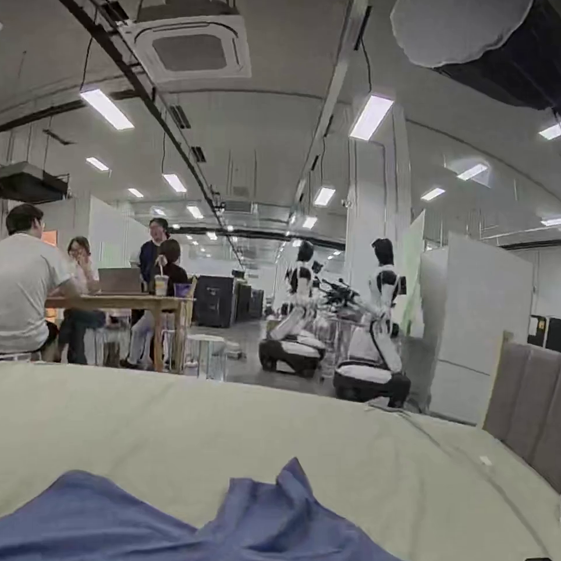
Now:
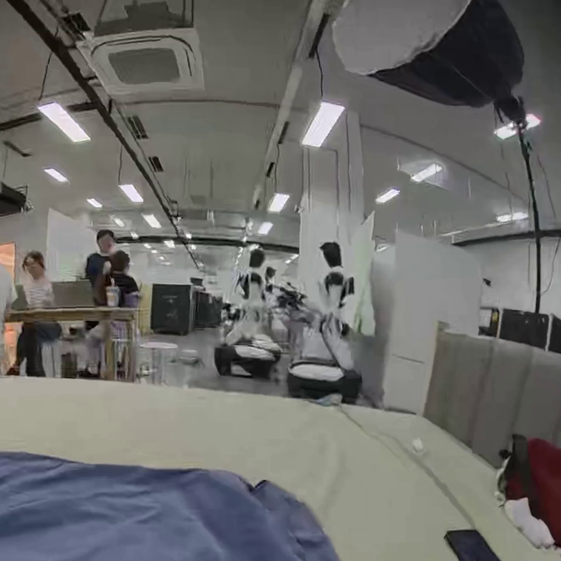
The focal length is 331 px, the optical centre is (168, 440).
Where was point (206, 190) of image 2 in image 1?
[249, 182]
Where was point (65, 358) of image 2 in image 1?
[108, 347]
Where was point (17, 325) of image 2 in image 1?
[59, 311]
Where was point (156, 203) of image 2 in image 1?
[199, 194]
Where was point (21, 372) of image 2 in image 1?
[63, 360]
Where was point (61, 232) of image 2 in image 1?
[103, 220]
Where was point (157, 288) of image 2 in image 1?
[200, 280]
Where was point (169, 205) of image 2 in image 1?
[212, 196]
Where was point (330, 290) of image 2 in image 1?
[382, 289]
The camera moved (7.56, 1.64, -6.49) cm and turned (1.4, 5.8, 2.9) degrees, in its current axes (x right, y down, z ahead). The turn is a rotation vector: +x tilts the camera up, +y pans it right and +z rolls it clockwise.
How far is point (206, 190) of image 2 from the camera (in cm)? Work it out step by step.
In image 1: (249, 182)
Lens distortion: too large to triangulate
Depth ≈ 653.3 cm
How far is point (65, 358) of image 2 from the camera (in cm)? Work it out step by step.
In image 1: (108, 347)
Lens distortion: too large to triangulate
Depth ≈ 311.7 cm
